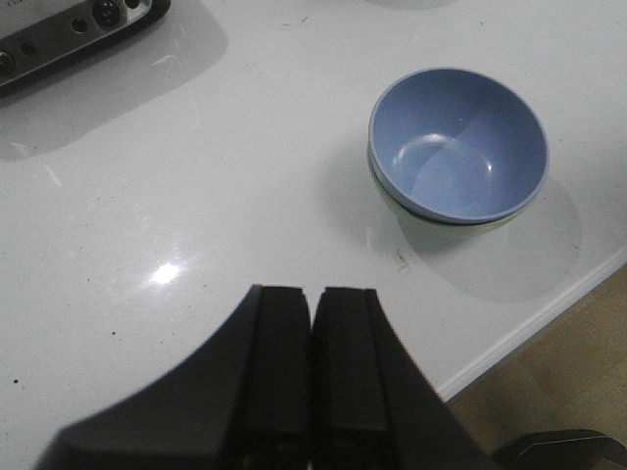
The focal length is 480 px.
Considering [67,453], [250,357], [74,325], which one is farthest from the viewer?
[74,325]

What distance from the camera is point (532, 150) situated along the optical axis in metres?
0.36

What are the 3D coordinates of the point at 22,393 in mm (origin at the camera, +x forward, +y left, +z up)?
(362, 219, -135)

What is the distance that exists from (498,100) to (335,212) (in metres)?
0.16

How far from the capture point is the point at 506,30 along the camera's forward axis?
1.661ft

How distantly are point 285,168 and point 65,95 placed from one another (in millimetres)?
264

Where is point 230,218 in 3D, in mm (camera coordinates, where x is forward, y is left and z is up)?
(422, 73, -5)

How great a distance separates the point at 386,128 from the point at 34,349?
0.33 m

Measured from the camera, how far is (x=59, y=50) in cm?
50.0

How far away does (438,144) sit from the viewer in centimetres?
41.3

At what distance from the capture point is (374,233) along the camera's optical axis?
1.320 feet

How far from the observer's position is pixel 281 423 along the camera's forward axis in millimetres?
72

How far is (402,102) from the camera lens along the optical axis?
391 mm

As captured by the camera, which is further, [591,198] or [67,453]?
[591,198]

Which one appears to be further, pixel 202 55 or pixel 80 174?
pixel 202 55

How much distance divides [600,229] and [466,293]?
0.400 ft

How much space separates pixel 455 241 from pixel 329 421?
0.34 meters

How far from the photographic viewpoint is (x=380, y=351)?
90 mm

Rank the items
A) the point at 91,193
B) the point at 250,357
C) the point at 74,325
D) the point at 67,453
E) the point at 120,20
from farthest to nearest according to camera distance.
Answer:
1. the point at 120,20
2. the point at 91,193
3. the point at 74,325
4. the point at 250,357
5. the point at 67,453

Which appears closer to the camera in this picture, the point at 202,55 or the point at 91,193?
the point at 91,193

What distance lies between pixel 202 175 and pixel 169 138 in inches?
2.39

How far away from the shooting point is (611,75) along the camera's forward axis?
46.3 centimetres

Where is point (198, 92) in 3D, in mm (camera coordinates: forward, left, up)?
(503, 121, 126)
